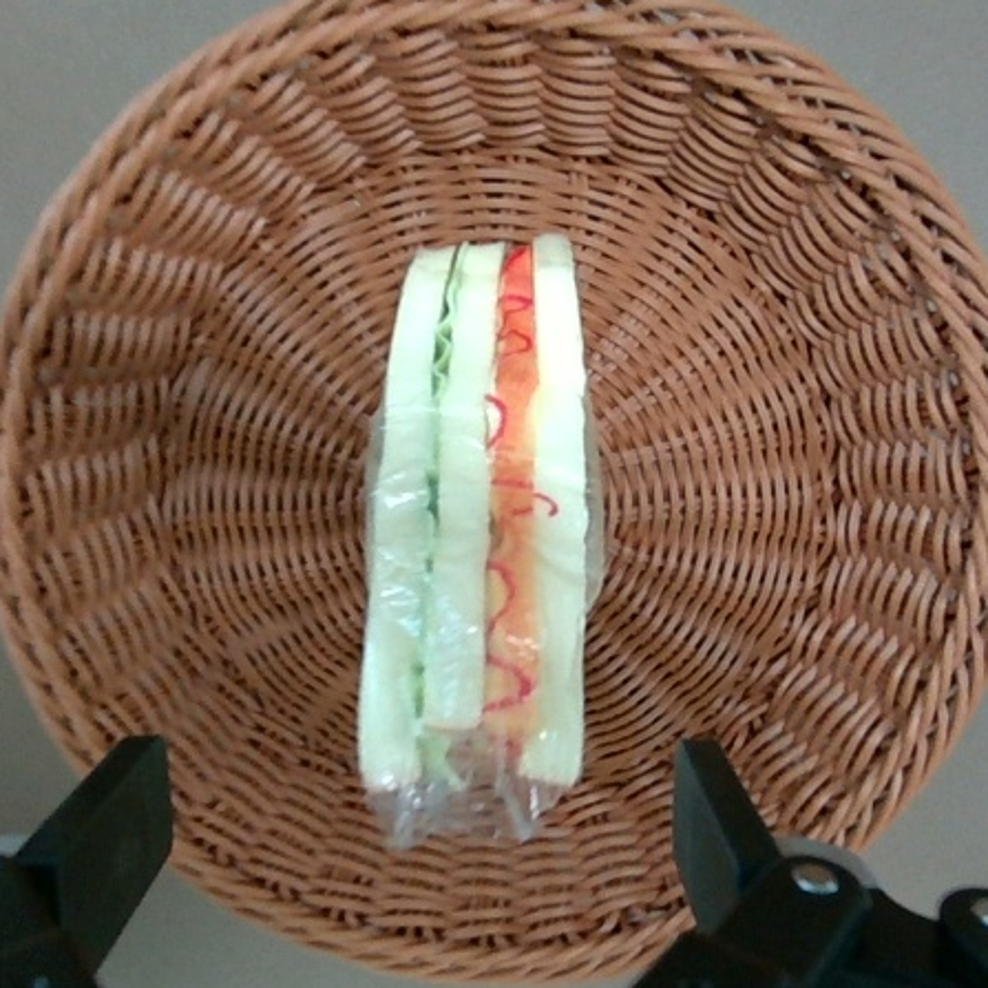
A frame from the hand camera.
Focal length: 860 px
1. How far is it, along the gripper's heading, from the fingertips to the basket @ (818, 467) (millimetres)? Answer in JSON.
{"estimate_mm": 118}
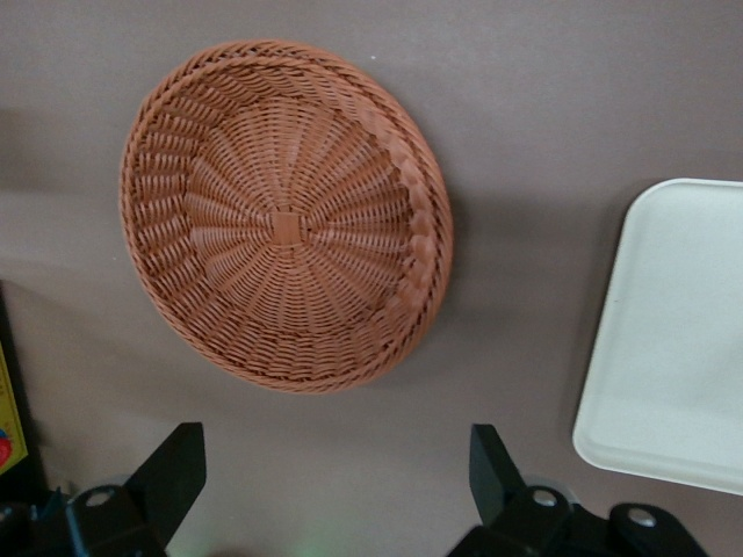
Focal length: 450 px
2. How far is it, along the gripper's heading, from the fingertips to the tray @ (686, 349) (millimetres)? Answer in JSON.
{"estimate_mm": 203}
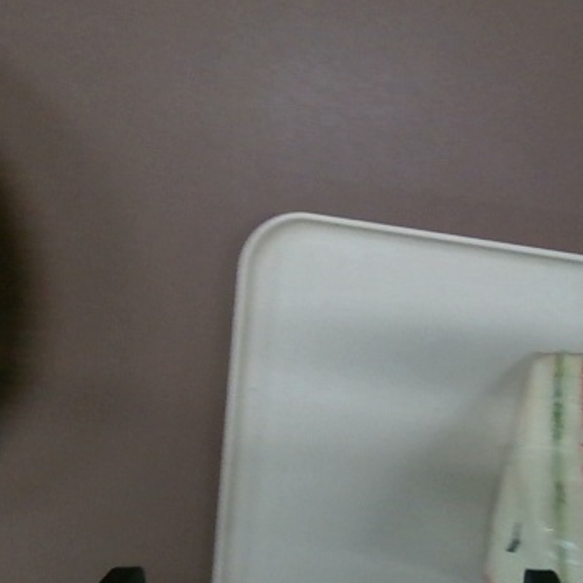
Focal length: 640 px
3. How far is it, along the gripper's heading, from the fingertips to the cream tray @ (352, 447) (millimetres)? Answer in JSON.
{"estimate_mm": 210}
